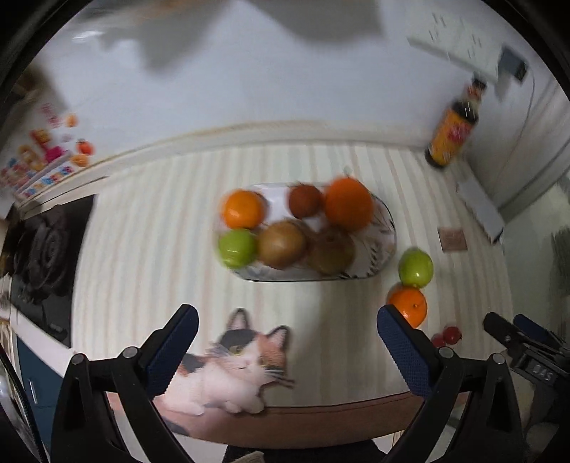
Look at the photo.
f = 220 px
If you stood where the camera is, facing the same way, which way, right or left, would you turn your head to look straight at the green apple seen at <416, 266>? right
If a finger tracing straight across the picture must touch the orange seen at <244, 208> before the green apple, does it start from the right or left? left
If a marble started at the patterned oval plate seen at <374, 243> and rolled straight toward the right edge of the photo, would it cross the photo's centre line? no
